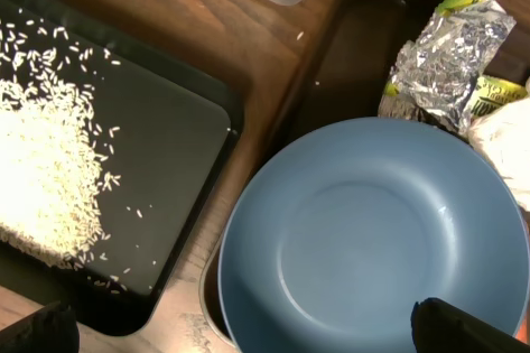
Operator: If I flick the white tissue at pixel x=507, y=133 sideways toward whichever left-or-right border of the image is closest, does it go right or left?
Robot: right
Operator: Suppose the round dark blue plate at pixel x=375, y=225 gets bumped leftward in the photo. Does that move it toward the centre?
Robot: yes
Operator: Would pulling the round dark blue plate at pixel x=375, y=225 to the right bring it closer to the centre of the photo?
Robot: no
